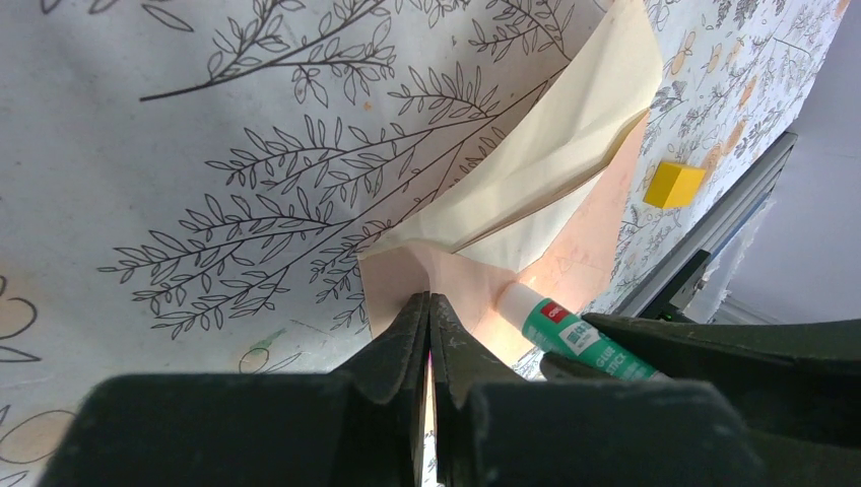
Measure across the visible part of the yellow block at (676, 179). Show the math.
Physical size ≈ 2.6 cm
Endpoints: (664, 208), (683, 164)
Size in pixels = √((683 - 664)² + (208 - 164)²) = 48 px
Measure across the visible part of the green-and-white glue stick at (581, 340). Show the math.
Physical size ≈ 1.5 cm
Endpoints: (571, 357), (591, 325)
Size in pixels = √((591 - 571)² + (357 - 325)²) = 38 px
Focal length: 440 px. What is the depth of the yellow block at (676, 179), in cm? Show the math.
Distance from the camera = focal length · physical size / size in pixels = 440 · 2.6 / 48 = 23.8 cm
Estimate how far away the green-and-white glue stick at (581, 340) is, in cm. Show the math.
Distance from the camera = focal length · physical size / size in pixels = 440 · 1.5 / 38 = 17.4 cm
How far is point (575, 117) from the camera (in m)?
0.160
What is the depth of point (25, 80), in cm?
6.3
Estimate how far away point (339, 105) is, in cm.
9.9
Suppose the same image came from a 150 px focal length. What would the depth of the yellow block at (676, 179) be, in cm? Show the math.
Distance from the camera = focal length · physical size / size in pixels = 150 · 2.6 / 48 = 8.1 cm
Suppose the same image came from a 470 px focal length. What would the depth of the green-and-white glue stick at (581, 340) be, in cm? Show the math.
Distance from the camera = focal length · physical size / size in pixels = 470 · 1.5 / 38 = 18.6 cm
